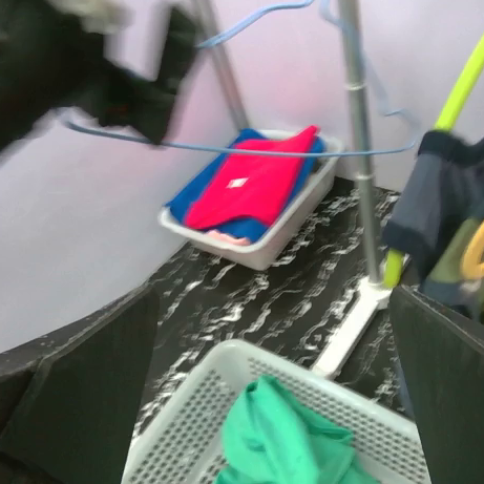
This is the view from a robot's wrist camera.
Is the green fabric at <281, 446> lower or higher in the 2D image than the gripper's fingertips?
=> lower
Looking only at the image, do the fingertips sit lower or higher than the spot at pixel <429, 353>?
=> higher
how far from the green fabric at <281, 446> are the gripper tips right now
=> 36.6cm
